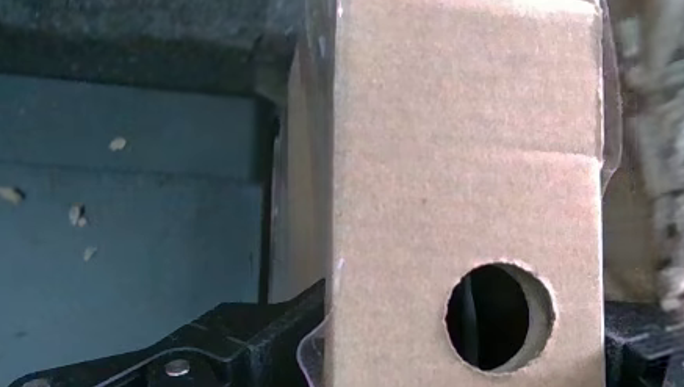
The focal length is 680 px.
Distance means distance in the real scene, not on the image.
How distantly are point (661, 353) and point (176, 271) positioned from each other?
292 mm

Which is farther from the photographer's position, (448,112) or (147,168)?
(147,168)

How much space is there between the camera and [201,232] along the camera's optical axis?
1.212 feet

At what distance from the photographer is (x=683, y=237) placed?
0.489 feet

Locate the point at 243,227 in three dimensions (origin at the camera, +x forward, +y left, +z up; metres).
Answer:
(0.373, 0.052, -0.019)

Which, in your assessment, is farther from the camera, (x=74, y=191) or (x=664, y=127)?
(x=74, y=191)

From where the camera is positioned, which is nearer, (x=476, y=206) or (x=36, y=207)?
(x=476, y=206)

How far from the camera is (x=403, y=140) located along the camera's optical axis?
11.5cm

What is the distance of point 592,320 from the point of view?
115mm

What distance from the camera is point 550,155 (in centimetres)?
11.8

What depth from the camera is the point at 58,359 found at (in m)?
0.353

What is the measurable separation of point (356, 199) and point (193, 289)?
272 millimetres

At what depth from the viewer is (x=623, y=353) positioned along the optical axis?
0.379 feet

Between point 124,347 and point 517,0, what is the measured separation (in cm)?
30.0

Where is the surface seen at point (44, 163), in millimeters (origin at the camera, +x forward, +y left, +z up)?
(339, 140, 13)

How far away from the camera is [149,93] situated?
348mm

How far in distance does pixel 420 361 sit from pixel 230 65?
22.8 centimetres

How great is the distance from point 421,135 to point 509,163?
1.6 centimetres

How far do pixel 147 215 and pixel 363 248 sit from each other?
274mm

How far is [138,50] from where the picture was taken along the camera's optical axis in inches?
11.87

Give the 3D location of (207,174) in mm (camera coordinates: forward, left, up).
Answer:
(357, 68, 9)
